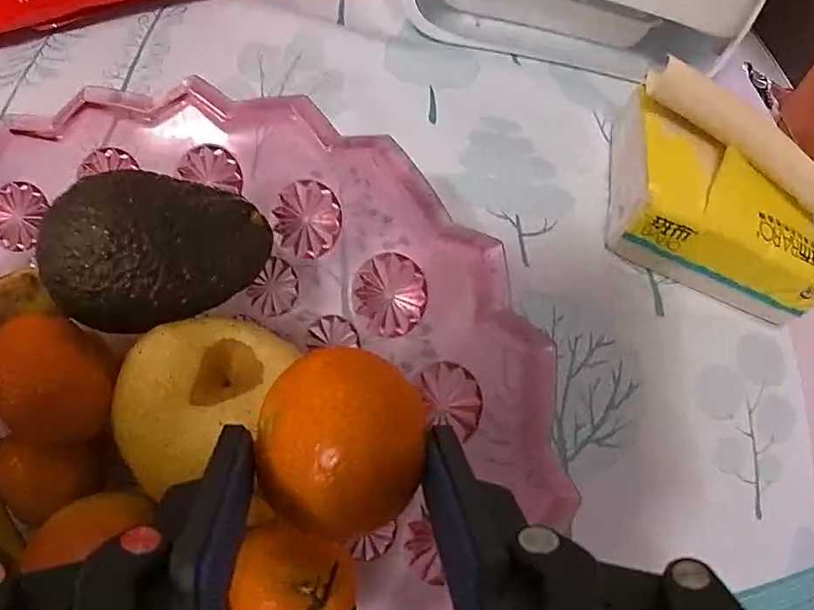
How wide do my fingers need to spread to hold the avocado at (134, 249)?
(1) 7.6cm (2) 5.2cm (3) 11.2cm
2
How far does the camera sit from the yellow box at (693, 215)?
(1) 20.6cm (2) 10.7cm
1
